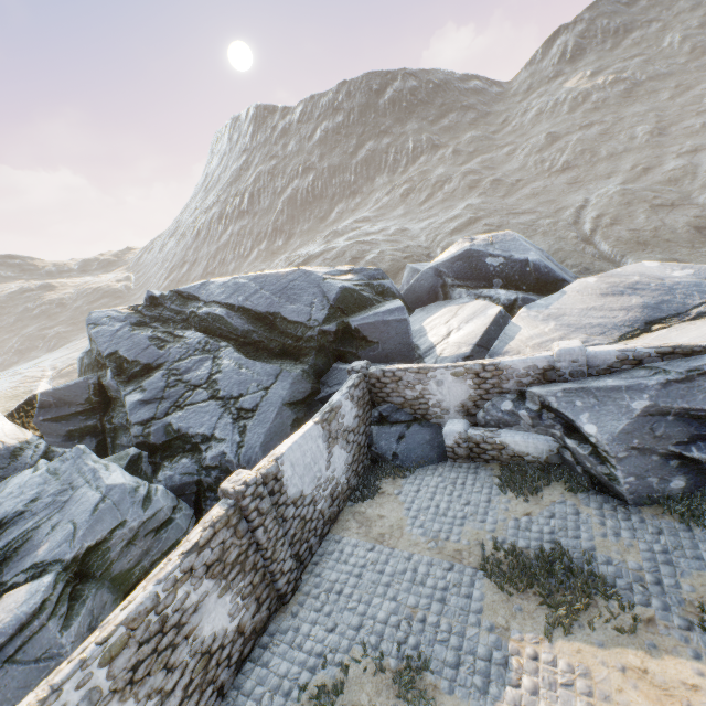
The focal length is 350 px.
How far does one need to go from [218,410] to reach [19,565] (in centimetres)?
573

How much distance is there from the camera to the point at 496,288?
1820cm

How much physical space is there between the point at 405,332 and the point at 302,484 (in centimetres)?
749

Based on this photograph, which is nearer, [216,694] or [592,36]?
[216,694]

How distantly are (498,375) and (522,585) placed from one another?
5360mm

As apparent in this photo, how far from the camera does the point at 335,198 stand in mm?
75125

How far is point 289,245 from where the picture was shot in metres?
73.4

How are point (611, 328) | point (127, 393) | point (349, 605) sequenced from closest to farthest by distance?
point (349, 605), point (611, 328), point (127, 393)

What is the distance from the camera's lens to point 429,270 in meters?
19.8

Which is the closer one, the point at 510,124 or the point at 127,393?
the point at 127,393

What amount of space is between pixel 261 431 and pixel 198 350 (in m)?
5.15

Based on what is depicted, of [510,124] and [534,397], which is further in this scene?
[510,124]

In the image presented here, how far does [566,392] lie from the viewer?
9312 mm

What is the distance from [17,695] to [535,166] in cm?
6367

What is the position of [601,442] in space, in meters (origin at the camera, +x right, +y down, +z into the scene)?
(5.95, 2.15, 8.45)

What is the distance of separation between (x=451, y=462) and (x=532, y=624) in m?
4.99

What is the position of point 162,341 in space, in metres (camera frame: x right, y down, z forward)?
(-7.84, -0.48, 14.55)

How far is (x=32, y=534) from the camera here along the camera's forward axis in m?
8.73

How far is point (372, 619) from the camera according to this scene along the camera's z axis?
7340 mm

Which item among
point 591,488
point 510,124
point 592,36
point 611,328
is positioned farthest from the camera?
point 592,36

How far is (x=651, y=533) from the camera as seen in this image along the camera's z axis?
24.7 feet

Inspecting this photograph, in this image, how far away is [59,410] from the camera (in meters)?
15.0

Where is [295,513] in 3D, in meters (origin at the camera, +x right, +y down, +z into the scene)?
(-1.43, 3.96, 8.72)
